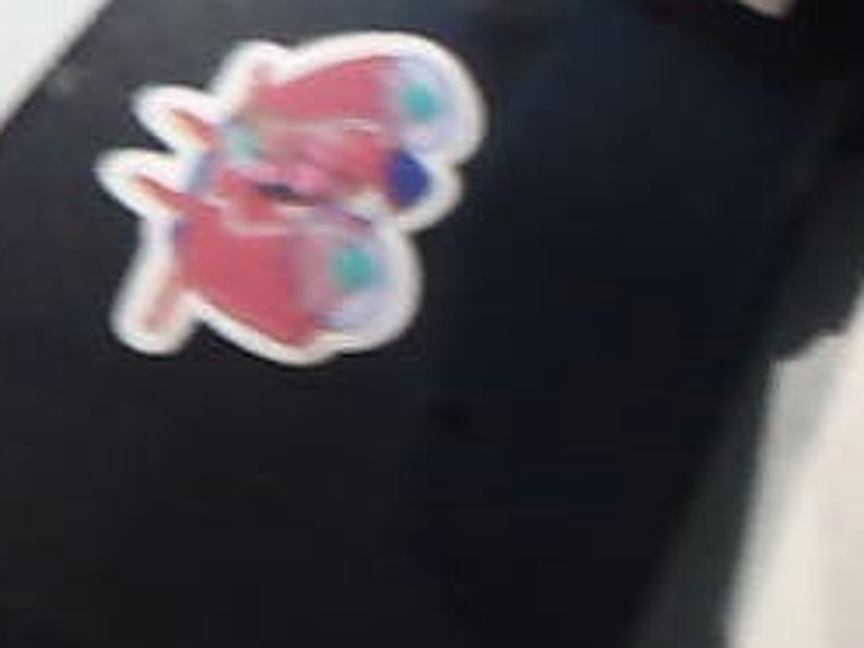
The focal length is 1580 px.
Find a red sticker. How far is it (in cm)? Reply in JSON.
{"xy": [288, 194], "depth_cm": 16.3}
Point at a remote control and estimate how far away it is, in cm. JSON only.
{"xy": [386, 397], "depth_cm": 15.5}
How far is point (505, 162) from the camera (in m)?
0.173
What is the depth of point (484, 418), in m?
0.158
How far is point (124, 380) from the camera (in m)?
0.148
